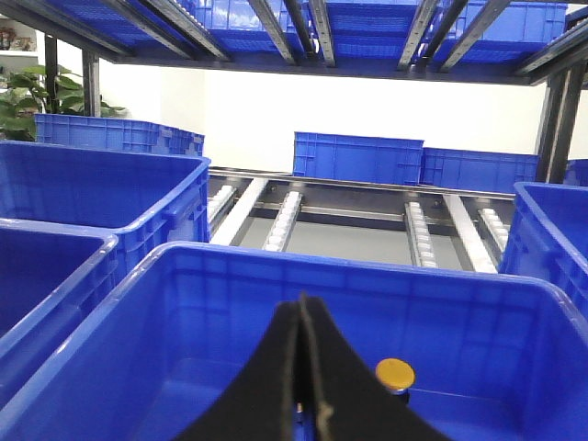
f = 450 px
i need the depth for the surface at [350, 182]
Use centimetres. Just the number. 117.8
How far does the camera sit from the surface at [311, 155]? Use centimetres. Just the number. 151.5
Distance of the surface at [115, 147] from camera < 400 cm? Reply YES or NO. YES
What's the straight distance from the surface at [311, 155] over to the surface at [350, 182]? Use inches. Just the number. 14.4
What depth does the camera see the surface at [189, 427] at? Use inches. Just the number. 2.6
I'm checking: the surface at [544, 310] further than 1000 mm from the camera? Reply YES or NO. NO
